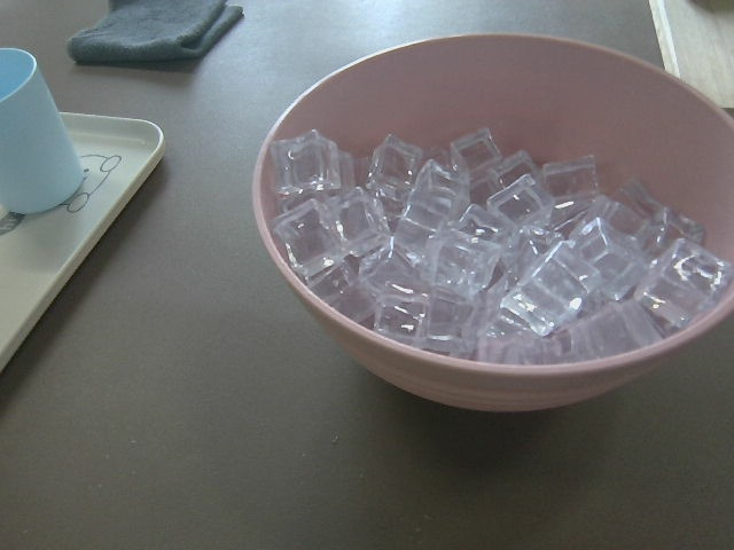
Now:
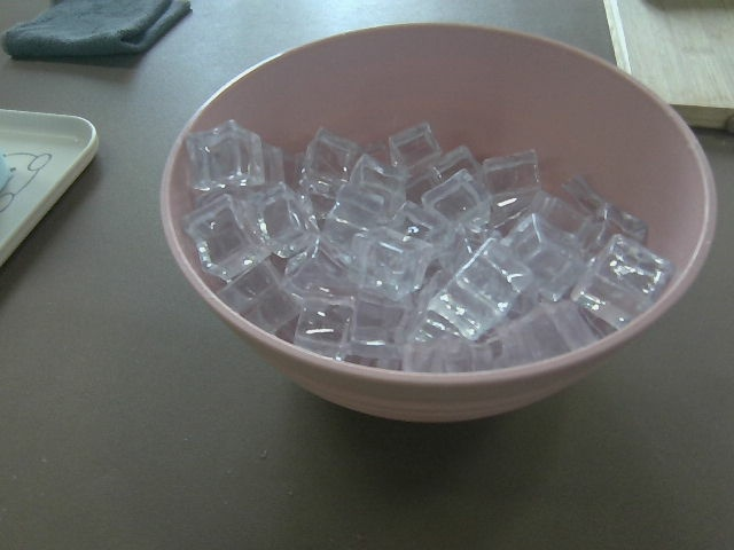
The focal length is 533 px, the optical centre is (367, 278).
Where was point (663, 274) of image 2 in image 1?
[723, 275]
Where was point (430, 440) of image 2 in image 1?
[491, 429]
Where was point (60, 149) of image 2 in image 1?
[128, 151]
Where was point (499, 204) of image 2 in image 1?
[557, 207]
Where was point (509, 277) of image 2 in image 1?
[580, 278]
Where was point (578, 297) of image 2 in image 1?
[641, 297]
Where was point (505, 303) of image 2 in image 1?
[576, 302]
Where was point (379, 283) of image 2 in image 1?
[448, 282]
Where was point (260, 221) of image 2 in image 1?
[337, 223]
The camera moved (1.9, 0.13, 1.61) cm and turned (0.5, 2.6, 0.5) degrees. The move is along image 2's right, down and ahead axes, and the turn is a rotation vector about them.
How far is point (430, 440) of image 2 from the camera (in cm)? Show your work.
In image 1: (491, 429)
Lens distortion: small
Without the rotation = (491, 429) rotated by (-0.5, -2.6, -0.5) degrees = (467, 432)
Parallax in x = 467 - 430 = 37 px
Pixels from centre = 467 - 367 = 100 px
Depth = (focal length × move right - pixels from centre × move ahead) / parallax = (533 × 1.9 - 100 × 1.61) / 37 = (1012.7 - 161) / 37 = 851.7 / 37 = 23.0 cm
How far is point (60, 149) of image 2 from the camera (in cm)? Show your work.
In image 1: (128, 151)
Lens distortion: small
Without the rotation = (128, 151) rotated by (-0.5, -2.6, -0.5) degrees = (98, 155)
Parallax in x = 98 - 60 = 38 px
Pixels from centre = 98 - 367 = -269 px
Depth = (focal length × move right - pixels from centre × move ahead) / parallax = (533 × 1.9 - (-269) × 1.61) / 38 = (1012.7 - (-433.09)) / 38 = 1445.79 / 38 = 38.0 cm
